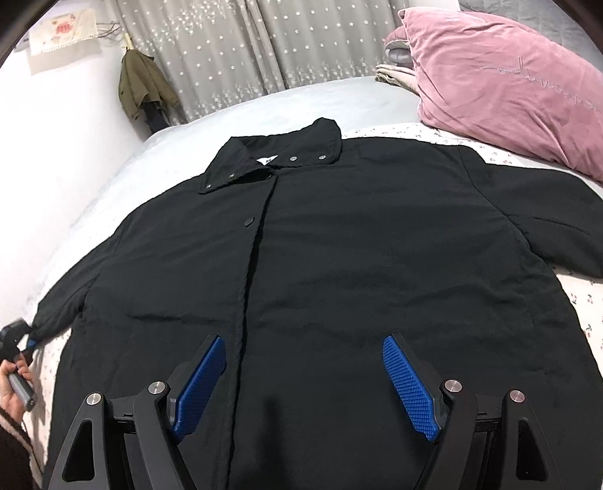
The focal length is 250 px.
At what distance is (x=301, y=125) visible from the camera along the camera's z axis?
49.0cm

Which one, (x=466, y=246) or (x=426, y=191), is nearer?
(x=466, y=246)

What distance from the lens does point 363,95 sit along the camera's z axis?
639 mm

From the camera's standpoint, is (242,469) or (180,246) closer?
(242,469)

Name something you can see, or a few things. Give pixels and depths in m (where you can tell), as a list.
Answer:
- black jacket (344, 270): 0.197 m
- grey curtains (232, 43)
- pink pillow (515, 87)

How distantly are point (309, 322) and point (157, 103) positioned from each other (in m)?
2.209

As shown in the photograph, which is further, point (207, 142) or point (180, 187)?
point (207, 142)

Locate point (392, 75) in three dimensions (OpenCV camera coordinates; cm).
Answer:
(34.2, -66.6, 73.0)

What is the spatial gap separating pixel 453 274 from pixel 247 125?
0.634 metres

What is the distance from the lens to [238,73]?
163.7 cm

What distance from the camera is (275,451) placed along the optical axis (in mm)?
104

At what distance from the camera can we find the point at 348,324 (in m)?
0.160

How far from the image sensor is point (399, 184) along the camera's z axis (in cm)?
25.7

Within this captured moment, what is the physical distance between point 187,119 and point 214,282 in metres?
2.242

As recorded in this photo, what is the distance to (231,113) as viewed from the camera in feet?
2.960

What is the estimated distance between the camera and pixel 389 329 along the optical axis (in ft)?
0.491

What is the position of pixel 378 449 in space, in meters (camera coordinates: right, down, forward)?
(0.042, 0.111, 0.094)

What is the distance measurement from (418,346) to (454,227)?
121mm
